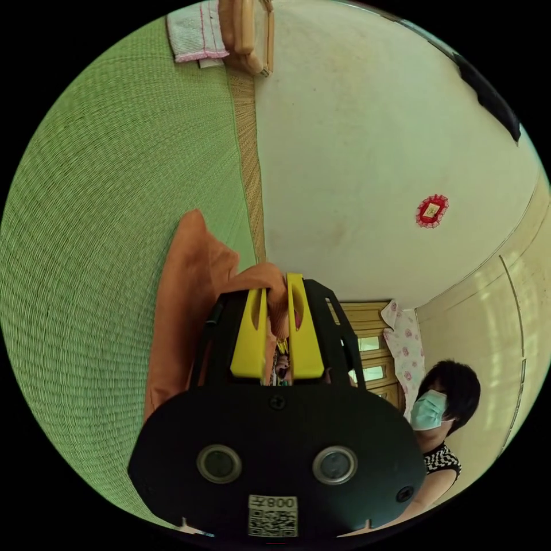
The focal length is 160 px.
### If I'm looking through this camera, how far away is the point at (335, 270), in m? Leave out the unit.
1.56

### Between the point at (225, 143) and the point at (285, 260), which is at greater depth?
point at (285, 260)

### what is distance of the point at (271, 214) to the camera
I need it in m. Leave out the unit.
1.01

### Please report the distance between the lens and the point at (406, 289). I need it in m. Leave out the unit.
1.88

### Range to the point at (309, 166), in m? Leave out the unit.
0.72

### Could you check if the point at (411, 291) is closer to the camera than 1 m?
no

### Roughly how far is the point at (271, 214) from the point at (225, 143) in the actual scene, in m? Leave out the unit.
0.71

